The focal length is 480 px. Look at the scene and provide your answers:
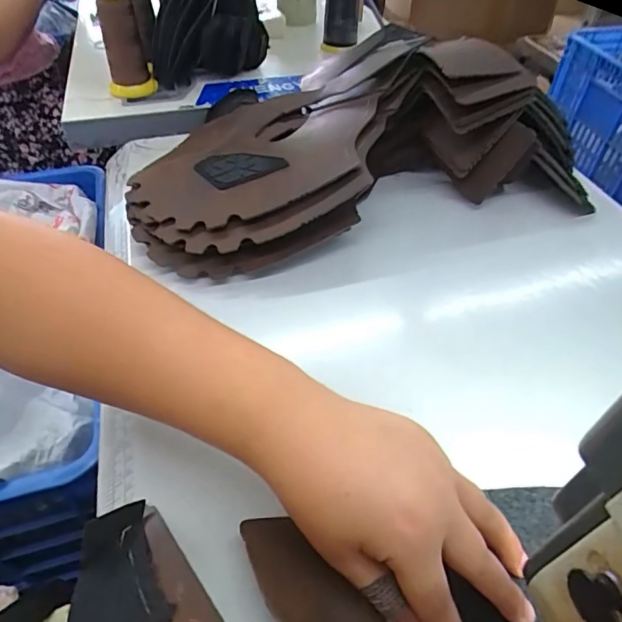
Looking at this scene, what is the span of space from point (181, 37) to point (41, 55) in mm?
443

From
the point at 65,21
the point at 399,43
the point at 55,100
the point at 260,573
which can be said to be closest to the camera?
the point at 260,573

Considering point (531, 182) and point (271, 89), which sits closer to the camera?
point (531, 182)

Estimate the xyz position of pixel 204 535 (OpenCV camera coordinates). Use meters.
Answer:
(-0.060, 0.127, 0.272)

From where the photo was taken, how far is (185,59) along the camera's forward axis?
71.5 centimetres

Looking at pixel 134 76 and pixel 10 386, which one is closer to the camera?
pixel 10 386

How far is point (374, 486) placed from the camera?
0.704ft

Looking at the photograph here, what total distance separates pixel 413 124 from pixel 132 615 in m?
0.474

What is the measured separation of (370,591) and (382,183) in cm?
39.5

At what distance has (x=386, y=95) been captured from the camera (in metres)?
0.491

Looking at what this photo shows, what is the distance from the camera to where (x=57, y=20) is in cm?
122.4

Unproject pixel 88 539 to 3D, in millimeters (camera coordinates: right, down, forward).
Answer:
(-123, 126, 266)

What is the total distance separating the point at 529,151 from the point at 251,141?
264mm

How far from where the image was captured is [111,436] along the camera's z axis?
0.332 meters

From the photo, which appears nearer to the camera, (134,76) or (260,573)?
(260,573)

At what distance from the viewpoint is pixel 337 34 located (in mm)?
740

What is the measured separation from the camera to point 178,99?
59.8 centimetres

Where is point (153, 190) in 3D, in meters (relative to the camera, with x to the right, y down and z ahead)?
(-0.141, -0.108, 0.431)

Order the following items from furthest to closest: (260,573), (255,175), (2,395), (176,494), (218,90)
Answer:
(218,90) → (2,395) → (255,175) → (176,494) → (260,573)

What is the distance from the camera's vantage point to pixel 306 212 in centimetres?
39.4

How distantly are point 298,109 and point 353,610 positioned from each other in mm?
450

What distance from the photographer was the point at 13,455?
0.451 meters

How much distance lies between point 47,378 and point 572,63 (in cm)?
127.1
